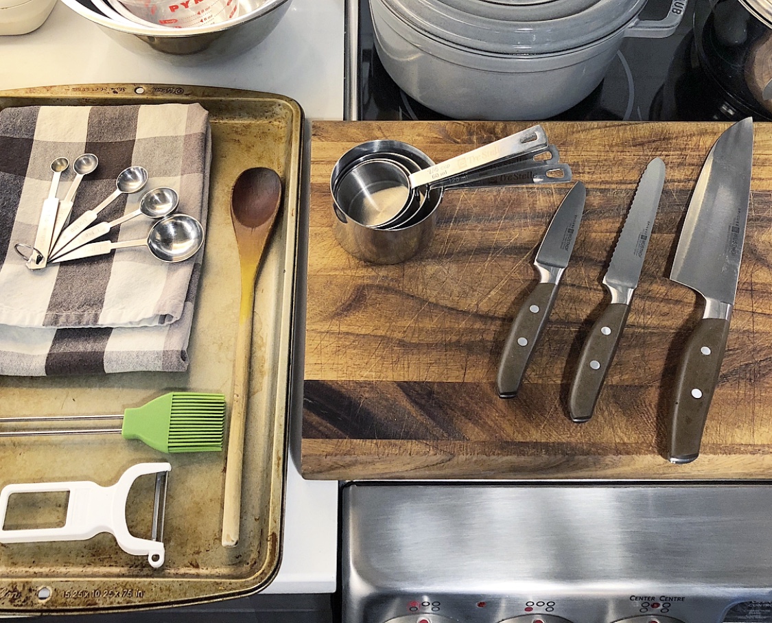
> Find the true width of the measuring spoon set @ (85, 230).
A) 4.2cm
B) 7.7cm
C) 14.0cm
B)
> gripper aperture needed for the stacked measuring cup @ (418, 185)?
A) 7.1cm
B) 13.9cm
A)
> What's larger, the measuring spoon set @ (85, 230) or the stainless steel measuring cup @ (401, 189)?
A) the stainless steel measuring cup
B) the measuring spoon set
A)
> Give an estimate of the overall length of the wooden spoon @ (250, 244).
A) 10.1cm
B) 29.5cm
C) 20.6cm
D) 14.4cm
B)
